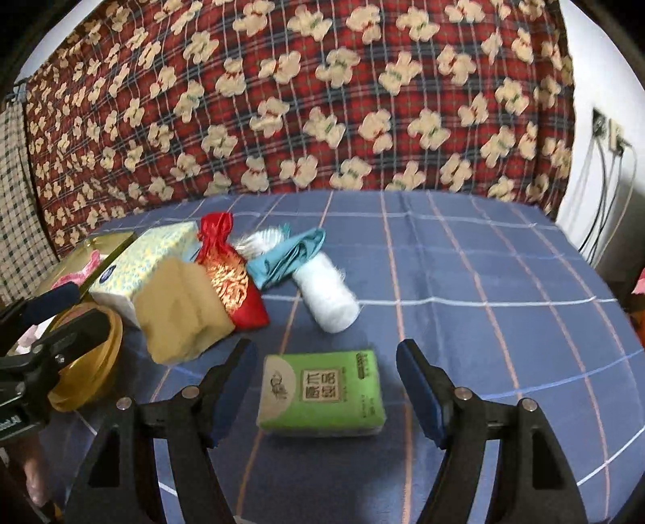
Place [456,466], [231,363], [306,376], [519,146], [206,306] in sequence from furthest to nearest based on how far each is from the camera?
[519,146]
[206,306]
[306,376]
[231,363]
[456,466]

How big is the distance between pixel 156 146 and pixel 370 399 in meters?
0.572

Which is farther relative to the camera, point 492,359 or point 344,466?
point 492,359

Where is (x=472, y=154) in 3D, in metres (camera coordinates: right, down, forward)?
(0.269, -0.224, 0.354)

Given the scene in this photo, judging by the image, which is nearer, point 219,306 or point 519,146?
point 219,306

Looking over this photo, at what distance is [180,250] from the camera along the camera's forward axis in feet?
0.765

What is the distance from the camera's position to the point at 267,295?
0.226m

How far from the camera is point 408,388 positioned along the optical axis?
0.095 metres

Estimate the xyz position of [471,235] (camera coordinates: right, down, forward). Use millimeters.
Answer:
(197, -56, 289)

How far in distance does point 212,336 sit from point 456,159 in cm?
45.8

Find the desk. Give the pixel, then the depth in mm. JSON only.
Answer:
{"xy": [484, 282], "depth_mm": 216}

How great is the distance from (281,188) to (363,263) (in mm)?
287

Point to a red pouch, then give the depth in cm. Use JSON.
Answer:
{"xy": [230, 278], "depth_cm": 18.7}

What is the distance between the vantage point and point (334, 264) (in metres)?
0.259

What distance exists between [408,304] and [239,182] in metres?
0.407

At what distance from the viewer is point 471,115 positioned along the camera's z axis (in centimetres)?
30.5

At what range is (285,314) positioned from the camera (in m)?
0.206

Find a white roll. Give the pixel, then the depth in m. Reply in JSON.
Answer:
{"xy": [327, 296], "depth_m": 0.182}

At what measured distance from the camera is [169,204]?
482 mm

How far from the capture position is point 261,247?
9.33 inches

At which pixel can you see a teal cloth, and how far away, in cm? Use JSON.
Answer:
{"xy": [288, 258], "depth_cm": 21.4}

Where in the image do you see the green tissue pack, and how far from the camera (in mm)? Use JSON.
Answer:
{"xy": [323, 393], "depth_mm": 122}
